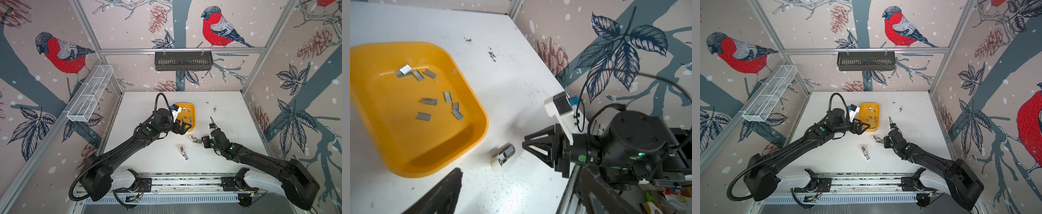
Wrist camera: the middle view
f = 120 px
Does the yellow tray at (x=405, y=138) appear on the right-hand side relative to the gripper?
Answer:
no
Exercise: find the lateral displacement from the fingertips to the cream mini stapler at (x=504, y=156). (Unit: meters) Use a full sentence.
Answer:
Compared with the fingertips, the cream mini stapler at (x=504, y=156) sits off to the side by 0.038 m left.
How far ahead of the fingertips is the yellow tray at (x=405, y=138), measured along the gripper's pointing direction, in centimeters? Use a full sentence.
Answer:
Along where the gripper points, the separation between its tips and the yellow tray at (x=405, y=138) is 11.8 cm.
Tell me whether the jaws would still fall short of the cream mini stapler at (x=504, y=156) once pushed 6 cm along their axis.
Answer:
yes
